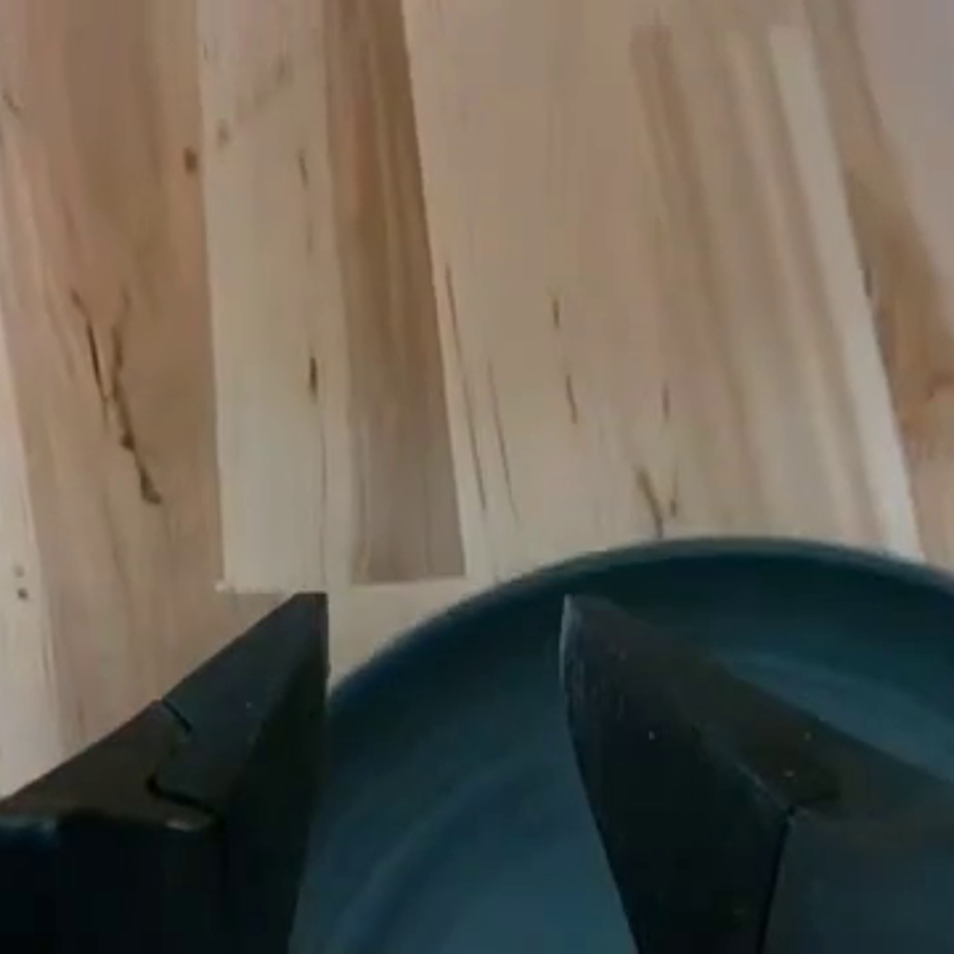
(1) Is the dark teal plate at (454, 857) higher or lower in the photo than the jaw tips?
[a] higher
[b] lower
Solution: b
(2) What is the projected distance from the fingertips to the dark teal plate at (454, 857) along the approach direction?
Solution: 1.7 cm
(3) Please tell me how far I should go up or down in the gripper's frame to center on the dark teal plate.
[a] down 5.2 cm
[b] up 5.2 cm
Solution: a
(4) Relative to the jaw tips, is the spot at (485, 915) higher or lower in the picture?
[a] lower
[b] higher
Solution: a
